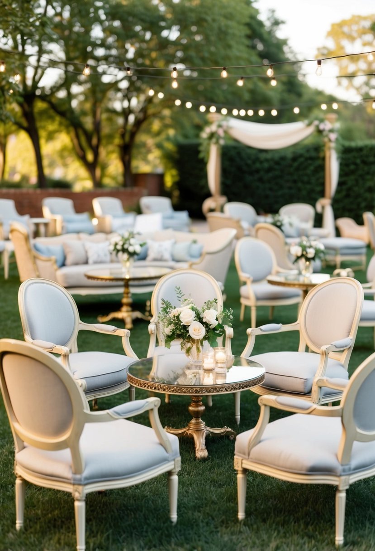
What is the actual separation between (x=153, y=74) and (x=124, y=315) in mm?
14313

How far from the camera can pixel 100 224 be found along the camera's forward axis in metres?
13.2

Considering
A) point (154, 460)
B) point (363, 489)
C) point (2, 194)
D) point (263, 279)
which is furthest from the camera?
point (2, 194)

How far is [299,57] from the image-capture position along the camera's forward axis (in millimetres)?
27188

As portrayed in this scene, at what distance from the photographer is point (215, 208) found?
47.2 ft

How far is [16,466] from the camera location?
2.96 metres

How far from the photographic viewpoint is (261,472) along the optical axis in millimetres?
2936

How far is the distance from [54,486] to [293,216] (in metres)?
10.0

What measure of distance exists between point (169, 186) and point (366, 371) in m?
20.7

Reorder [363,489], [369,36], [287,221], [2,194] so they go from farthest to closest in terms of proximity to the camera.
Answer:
[369,36] > [2,194] > [287,221] > [363,489]

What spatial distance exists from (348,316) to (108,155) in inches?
871

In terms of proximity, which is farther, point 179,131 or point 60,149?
point 60,149

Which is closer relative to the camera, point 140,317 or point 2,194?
point 140,317

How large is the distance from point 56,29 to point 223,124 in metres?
7.20

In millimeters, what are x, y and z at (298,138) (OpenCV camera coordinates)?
(2220, -2741, 13289)

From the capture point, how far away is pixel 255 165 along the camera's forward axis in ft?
63.8

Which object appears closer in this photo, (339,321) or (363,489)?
(363,489)

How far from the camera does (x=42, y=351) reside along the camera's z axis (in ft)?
8.61

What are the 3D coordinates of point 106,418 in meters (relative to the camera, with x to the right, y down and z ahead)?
(-0.34, 0.60, 2.78)

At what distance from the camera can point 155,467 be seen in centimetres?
287

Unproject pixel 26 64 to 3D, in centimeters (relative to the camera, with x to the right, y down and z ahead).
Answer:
(-146, -191, 601)

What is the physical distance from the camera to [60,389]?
2672mm

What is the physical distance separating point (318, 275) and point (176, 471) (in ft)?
14.8
